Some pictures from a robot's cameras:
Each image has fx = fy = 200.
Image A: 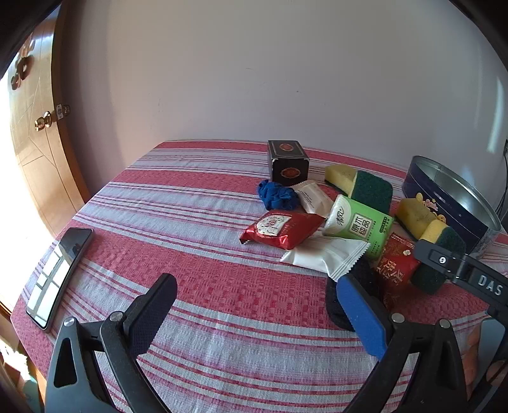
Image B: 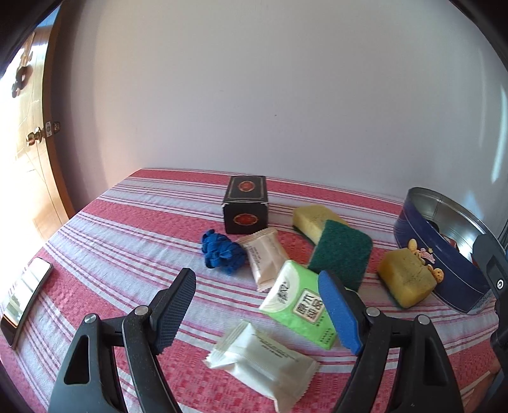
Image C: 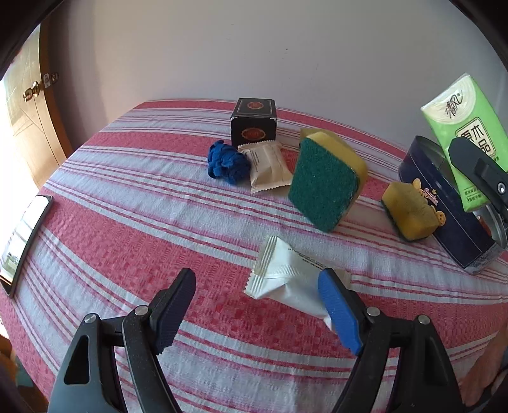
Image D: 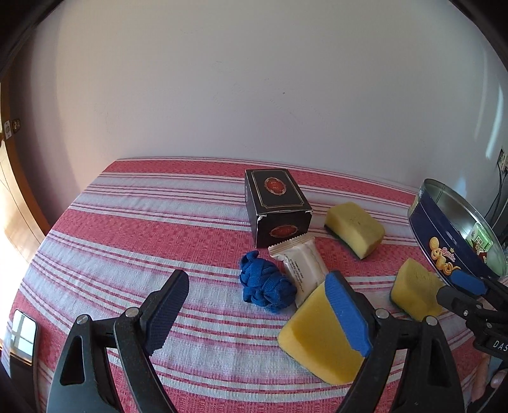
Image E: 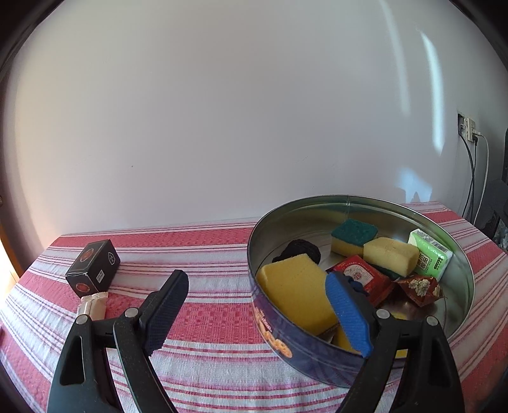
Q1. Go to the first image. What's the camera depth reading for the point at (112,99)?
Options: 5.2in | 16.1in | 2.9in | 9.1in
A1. 16.1in

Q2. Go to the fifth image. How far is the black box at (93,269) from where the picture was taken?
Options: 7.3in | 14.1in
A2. 7.3in

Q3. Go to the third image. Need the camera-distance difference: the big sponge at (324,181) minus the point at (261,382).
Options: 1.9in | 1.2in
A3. 1.9in

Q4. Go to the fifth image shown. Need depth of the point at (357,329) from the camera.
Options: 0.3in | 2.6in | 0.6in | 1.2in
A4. 2.6in

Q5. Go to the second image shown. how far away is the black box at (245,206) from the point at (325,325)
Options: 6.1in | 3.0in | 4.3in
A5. 6.1in

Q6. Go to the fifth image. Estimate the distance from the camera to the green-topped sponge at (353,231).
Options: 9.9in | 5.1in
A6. 9.9in

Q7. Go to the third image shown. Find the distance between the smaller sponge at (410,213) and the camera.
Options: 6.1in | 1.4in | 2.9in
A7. 6.1in

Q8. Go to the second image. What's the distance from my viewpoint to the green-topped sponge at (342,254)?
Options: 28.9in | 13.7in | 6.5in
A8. 6.5in

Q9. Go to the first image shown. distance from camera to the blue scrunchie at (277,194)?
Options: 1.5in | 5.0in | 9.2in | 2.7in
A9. 9.2in

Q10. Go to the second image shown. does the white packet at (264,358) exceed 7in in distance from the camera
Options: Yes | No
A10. No

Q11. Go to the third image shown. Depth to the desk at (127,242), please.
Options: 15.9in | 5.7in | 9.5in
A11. 5.7in

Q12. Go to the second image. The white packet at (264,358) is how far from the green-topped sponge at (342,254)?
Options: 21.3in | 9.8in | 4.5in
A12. 4.5in

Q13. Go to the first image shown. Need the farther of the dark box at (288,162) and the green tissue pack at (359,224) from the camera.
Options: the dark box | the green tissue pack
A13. the dark box

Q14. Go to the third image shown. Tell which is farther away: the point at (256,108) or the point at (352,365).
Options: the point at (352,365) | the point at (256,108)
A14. the point at (256,108)

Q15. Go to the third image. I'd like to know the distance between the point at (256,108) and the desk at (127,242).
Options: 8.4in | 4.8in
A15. 8.4in

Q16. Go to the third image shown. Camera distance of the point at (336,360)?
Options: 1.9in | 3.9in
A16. 3.9in

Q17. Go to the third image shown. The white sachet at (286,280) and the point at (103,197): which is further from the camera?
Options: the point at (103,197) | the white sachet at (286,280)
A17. the point at (103,197)

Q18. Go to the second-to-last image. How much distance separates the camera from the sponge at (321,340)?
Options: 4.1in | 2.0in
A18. 4.1in

